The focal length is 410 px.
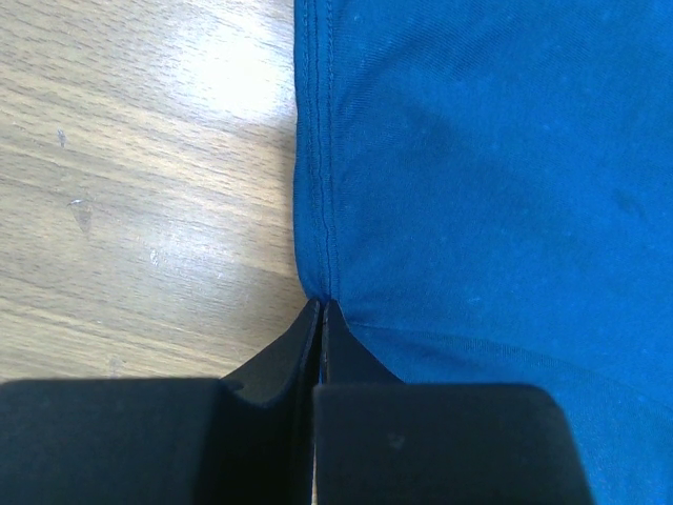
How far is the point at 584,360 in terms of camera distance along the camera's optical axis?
6.42 inches

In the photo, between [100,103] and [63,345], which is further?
[63,345]

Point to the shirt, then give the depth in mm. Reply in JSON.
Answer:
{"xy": [484, 178], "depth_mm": 141}

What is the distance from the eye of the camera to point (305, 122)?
0.133 metres

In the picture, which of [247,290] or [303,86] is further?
[247,290]

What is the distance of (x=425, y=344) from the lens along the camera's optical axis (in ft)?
0.510

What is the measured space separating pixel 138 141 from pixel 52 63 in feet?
0.107

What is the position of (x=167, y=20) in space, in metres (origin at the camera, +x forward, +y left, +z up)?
(0.124, 0.052, 0.072)

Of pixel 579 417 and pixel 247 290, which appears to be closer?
pixel 247 290

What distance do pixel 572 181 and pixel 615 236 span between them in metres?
0.028

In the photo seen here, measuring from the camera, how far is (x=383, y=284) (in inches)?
5.83

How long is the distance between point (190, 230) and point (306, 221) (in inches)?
1.60

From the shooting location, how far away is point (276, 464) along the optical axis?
57 millimetres

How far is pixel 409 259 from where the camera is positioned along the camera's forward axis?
14.7cm

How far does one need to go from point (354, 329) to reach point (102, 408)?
124mm

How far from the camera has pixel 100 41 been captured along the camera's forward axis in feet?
0.408

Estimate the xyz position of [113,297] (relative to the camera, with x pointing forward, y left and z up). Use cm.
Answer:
(14.8, 8.2, -1.4)

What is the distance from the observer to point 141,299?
0.149 meters
